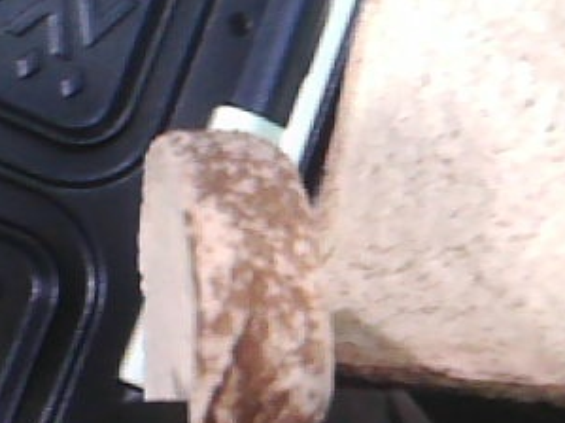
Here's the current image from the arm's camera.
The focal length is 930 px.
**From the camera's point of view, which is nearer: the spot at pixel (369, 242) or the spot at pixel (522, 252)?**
the spot at pixel (522, 252)

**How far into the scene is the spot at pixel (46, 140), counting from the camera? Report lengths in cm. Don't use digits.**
twenty-three centimetres

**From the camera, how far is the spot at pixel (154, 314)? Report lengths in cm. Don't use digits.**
fifteen centimetres

